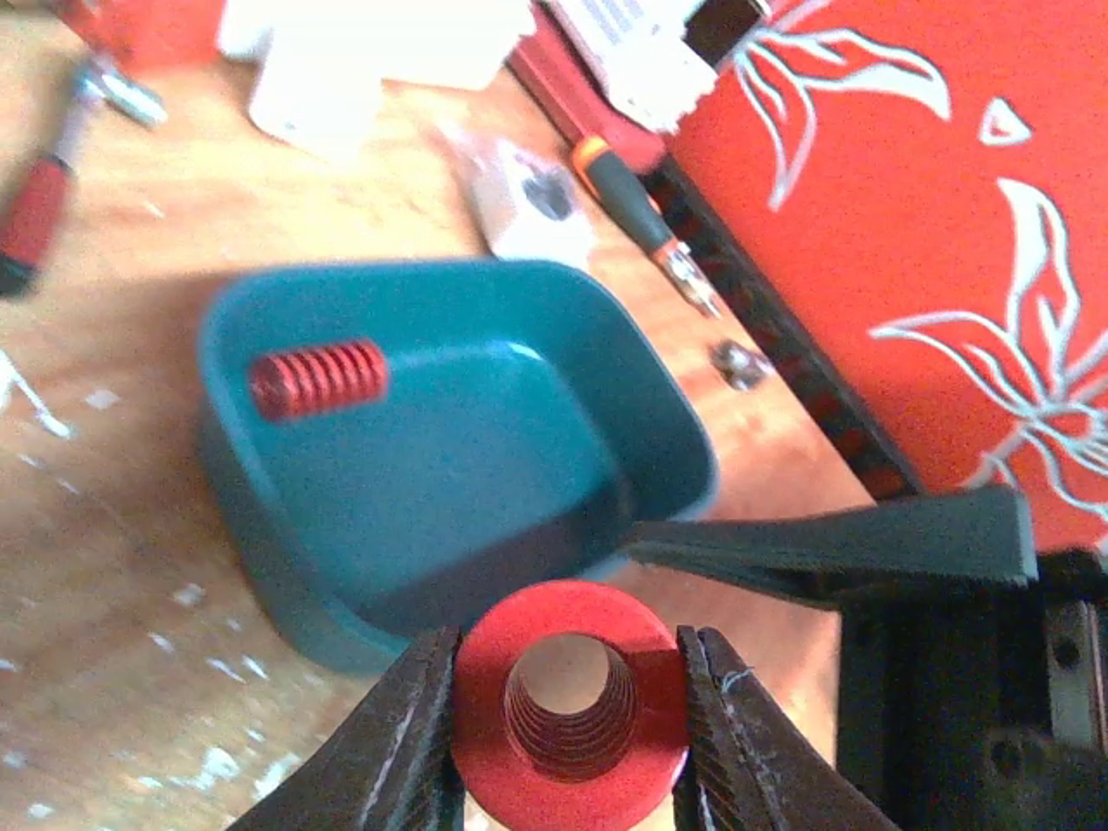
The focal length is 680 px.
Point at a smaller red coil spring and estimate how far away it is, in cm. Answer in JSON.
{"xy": [317, 378], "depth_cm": 28.6}
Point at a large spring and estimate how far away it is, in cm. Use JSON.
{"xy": [568, 610], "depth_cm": 8.4}
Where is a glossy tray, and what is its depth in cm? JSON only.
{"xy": [520, 450], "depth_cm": 37.4}
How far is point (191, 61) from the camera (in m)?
0.377
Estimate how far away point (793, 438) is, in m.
0.589
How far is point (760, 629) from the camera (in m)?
0.423
